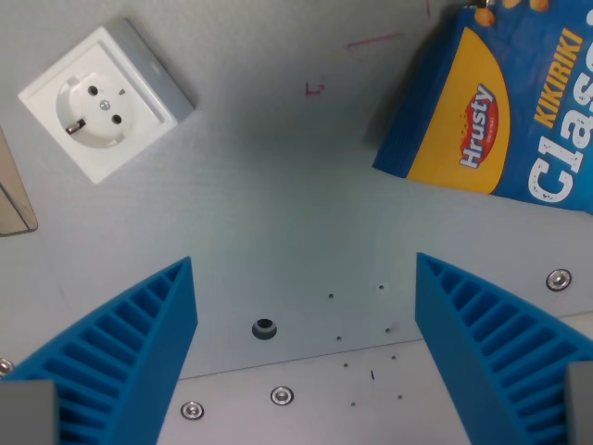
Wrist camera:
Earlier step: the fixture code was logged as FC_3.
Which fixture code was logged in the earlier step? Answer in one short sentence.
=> The logged fixture code was FC_3.
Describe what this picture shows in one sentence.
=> A robot gripper's two blue, ridged fingers reach over a grey metal surface with a white power socket at the upper left, a blue and yellow snack package at the upper right, and part of a brown object at the left edge.
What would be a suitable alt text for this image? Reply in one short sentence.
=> Gripper view of a grey work surface with a white socket and a blue and yellow snack package.
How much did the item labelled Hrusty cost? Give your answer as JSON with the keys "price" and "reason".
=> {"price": null, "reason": "The photo doesn't show what the item cost, so I can't tell."}
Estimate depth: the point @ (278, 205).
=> 37.2 centimeters
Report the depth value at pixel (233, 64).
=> 33.4 centimeters
